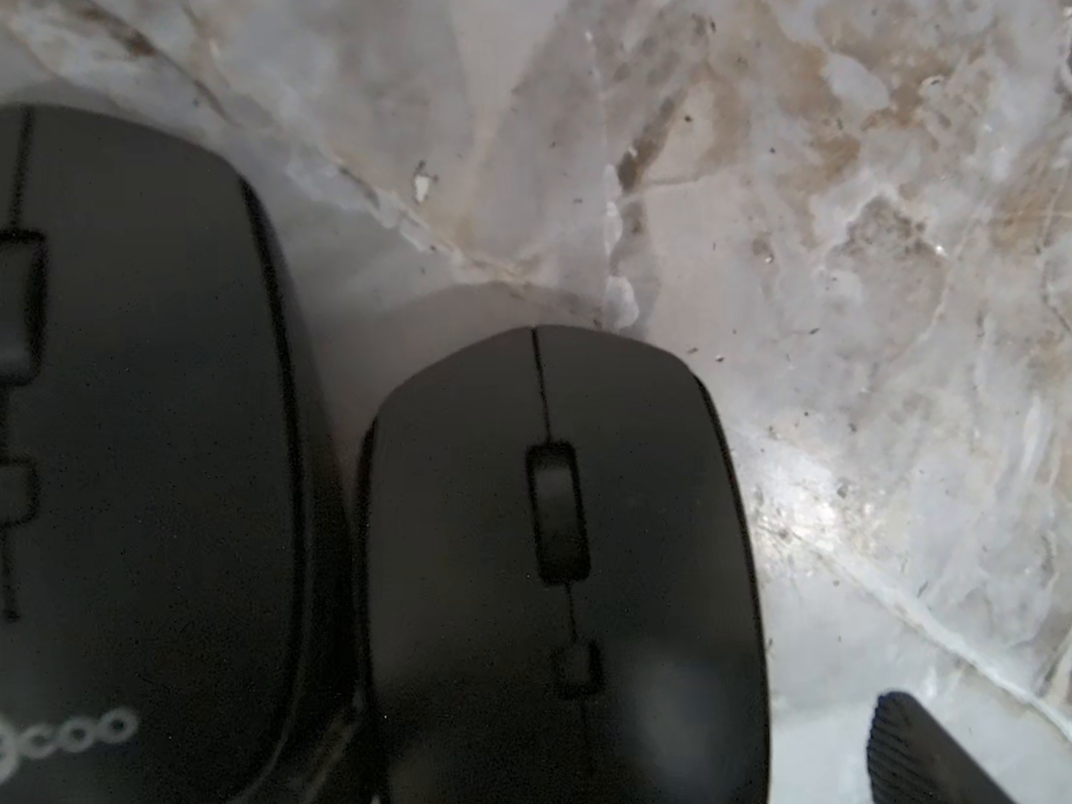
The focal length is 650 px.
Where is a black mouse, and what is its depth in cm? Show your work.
Pixel: (558, 572)
Endpoints: (367, 638), (759, 619)
Size in the image = √((759 - 367)² + (638 - 619)²) = 392 px
Actual size ≈ 5.5 cm
Distance from the camera = focal length × actual size / size in the image = 650 × 5.5 / 392 = 9.1 cm
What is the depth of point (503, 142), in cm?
9.9
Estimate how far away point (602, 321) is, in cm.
10.6
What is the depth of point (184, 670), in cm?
7.5
